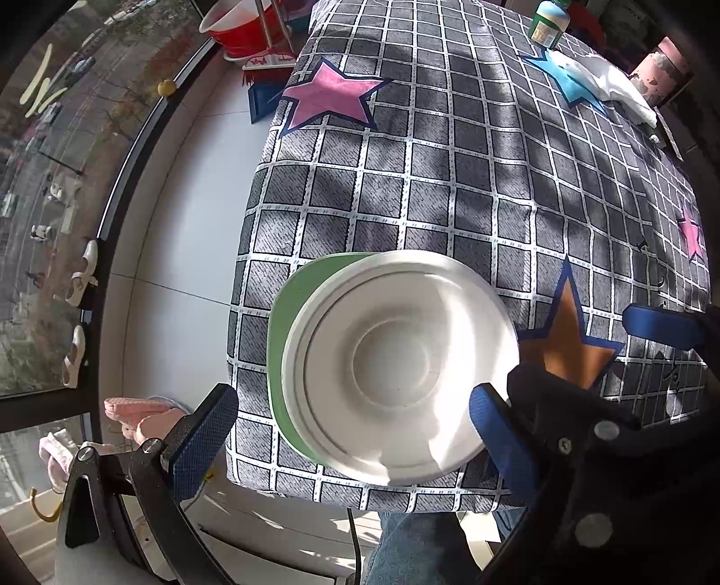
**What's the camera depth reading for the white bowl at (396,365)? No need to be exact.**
188 millimetres

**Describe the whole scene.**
A table covered with a grey and white checked cloth with colourful stars fills much of the view, holding a white bowl on top of something green, with a bottle and a white cloth toward the far end. To the left is a pale tiled floor beside a window overlooking a road with vehicles, and a red basin sits near the top. Black gripper parts with blue pads reach in from the lower edges, and someone's jeans are visible at the bottom.

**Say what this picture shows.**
A white bowl rests on a green plate-like item on a grey checked tablecloth decorated with stars, with black and blue gripper fingers around the lower edges.

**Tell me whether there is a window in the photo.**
Yes, there is a window along the left side, with a view of the outdoors.

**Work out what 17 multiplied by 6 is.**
17 multiplied by 6 is 102.

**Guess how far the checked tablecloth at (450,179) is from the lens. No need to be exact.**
213 millimetres

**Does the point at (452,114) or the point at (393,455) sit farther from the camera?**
the point at (452,114)

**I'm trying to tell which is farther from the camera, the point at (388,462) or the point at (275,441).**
the point at (275,441)

